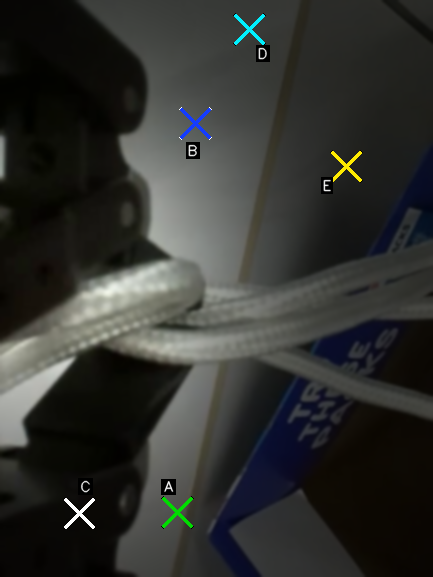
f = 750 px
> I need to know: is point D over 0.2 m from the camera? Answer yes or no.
Yes.
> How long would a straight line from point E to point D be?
0.130 m.
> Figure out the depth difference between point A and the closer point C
0.272 m.
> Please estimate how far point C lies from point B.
0.229 m.
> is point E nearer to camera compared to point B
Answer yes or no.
No.
